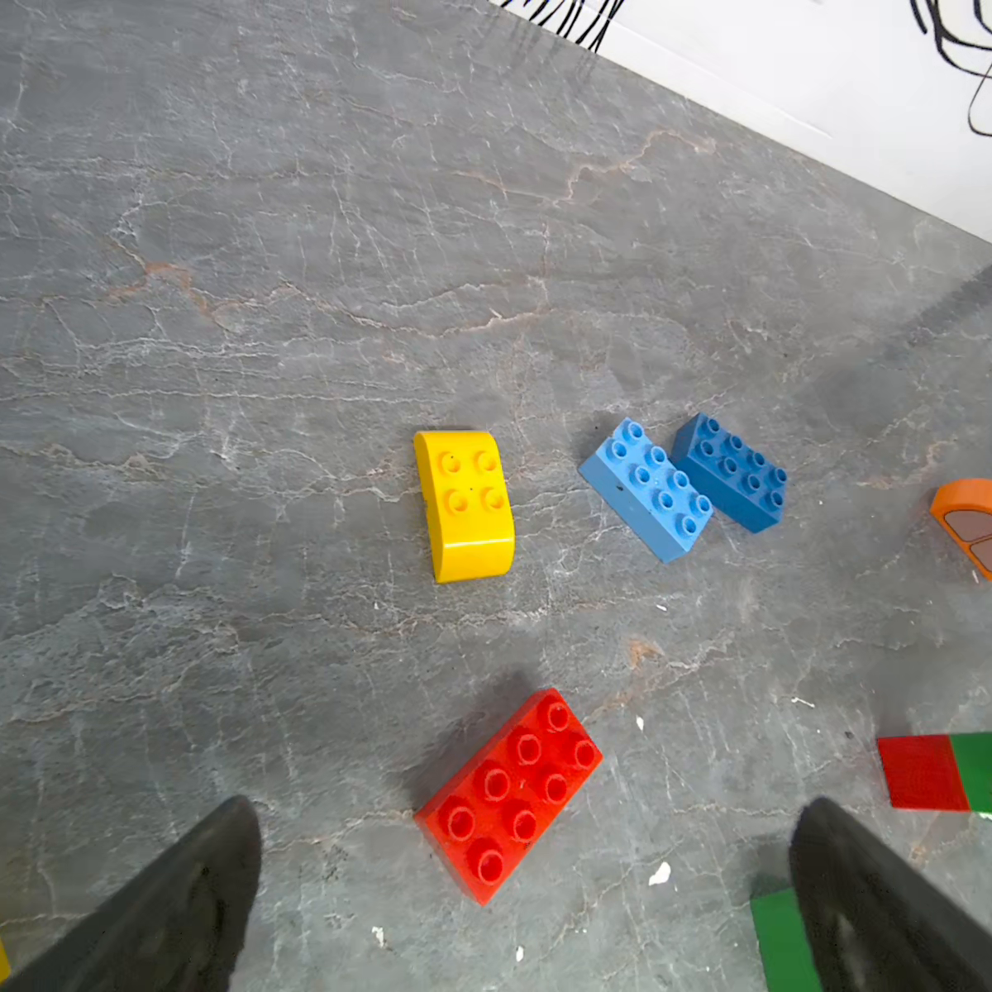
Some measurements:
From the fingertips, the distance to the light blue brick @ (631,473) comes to 190 millimeters.
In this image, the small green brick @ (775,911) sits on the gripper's right.
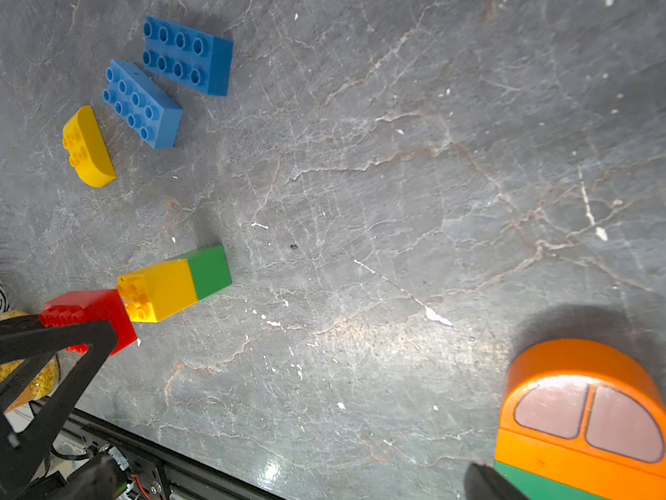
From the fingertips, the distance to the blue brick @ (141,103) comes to 270 millimeters.
